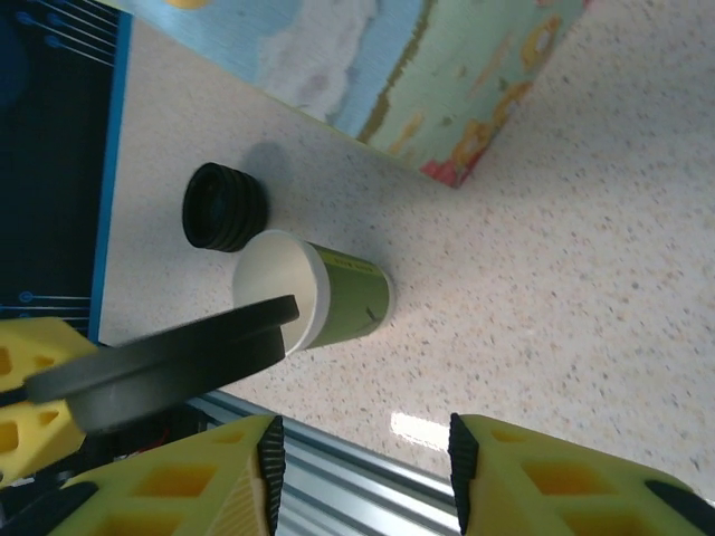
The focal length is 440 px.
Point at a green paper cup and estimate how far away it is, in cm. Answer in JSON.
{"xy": [335, 296], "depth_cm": 28.8}
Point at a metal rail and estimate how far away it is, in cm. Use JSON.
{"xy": [369, 491], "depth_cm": 36.7}
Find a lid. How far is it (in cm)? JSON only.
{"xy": [168, 357], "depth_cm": 11.7}
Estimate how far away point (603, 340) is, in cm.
26.6
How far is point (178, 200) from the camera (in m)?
0.600
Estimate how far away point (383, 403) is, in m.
0.364
